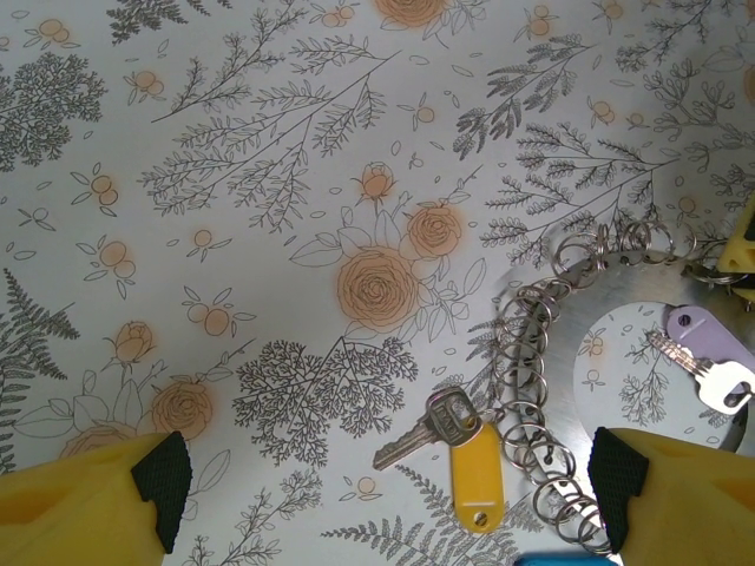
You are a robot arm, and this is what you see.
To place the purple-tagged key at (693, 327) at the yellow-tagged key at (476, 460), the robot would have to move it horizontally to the left in the image.
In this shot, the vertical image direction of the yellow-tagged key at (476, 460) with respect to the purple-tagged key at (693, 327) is down.
